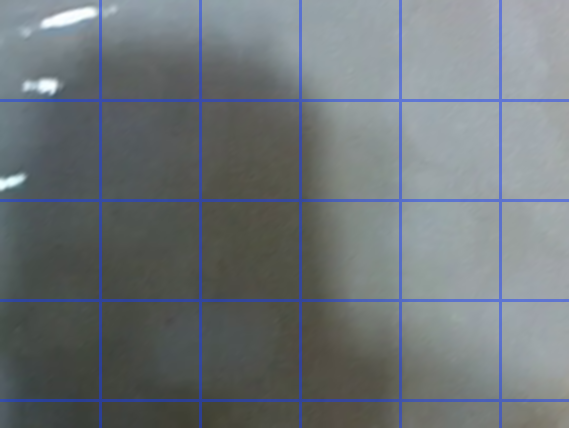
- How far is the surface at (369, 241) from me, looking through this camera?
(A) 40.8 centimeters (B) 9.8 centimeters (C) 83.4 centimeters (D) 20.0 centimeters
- B
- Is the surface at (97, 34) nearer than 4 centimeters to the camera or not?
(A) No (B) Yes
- A
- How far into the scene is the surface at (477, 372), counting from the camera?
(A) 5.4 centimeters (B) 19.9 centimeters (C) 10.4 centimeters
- C
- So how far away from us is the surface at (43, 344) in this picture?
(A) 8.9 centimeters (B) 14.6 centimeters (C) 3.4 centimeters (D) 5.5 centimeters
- A
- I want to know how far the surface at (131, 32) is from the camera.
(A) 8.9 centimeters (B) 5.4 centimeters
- A
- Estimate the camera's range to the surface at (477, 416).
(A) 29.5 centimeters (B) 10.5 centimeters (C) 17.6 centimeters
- B
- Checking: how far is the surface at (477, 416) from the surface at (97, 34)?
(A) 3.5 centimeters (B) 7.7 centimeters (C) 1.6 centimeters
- B
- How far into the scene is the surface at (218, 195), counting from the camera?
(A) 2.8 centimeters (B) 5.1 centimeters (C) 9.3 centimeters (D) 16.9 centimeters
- C
